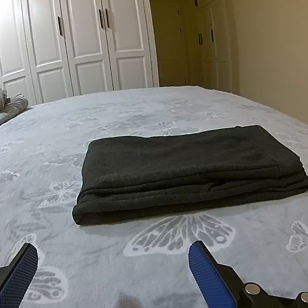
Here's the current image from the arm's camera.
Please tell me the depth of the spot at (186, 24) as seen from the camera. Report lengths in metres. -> 3.909 meters
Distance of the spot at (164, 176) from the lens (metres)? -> 0.230 meters
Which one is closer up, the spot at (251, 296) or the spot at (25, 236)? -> the spot at (251, 296)
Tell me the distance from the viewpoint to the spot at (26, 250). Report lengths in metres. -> 0.084 meters
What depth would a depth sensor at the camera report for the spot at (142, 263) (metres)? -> 0.168 meters
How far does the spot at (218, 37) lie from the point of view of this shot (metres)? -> 3.042 meters
